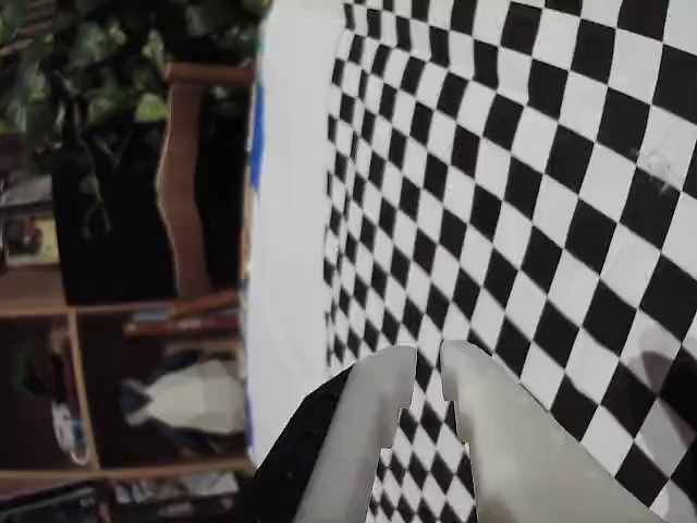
how far away is pixel column 668, row 432 from the camera in this shot

15.9 cm

Is distance camera to pixel column 418, row 111 smaller than 40 cm?

yes

how much further is pixel column 32, row 404 than pixel column 453, row 221 from the cam

134.3 cm

distance from camera to pixel column 476, row 31?

23.6 cm

